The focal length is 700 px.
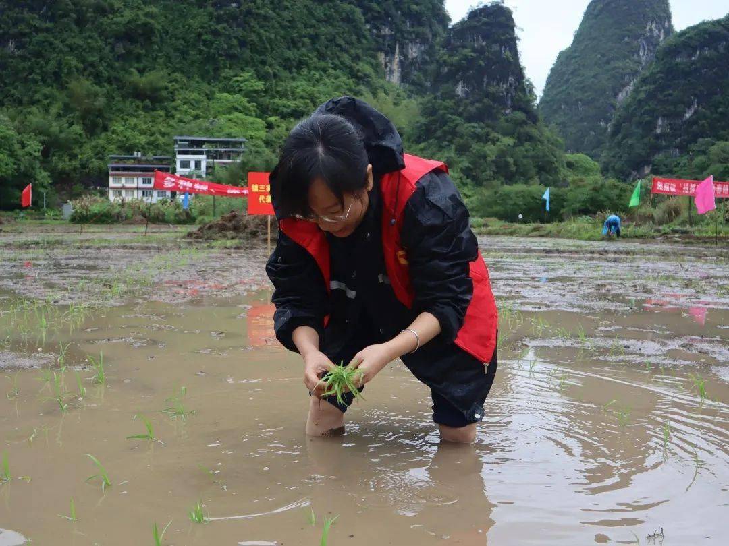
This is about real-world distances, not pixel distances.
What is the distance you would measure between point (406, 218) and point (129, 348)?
7.13ft

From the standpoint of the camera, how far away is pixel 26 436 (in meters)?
2.21

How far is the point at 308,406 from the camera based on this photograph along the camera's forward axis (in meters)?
2.67

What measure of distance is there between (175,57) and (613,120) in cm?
3777

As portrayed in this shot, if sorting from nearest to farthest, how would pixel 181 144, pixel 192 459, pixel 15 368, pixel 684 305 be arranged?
pixel 192 459
pixel 15 368
pixel 684 305
pixel 181 144

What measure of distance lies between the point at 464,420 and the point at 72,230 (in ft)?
74.7

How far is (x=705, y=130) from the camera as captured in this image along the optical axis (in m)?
51.8

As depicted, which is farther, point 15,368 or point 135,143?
point 135,143

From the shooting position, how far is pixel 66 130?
47500mm

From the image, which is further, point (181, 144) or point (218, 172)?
point (181, 144)

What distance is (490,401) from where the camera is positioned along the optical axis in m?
2.79

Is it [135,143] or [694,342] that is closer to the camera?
[694,342]

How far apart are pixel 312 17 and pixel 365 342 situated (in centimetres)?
6999

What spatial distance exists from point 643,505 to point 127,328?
10.6 feet

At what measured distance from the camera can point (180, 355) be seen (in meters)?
3.46

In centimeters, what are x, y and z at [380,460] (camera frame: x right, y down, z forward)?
(5, 56, 209)

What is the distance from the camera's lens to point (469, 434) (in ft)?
7.25

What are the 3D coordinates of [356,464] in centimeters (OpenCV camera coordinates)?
(-2, 56, 205)

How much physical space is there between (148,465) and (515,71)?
196 ft

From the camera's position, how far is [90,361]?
3256mm

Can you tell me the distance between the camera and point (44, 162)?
148 ft

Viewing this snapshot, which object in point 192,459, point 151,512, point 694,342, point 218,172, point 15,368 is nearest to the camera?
point 151,512

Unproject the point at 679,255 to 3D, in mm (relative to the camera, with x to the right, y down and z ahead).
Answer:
(5423, -296, 12078)
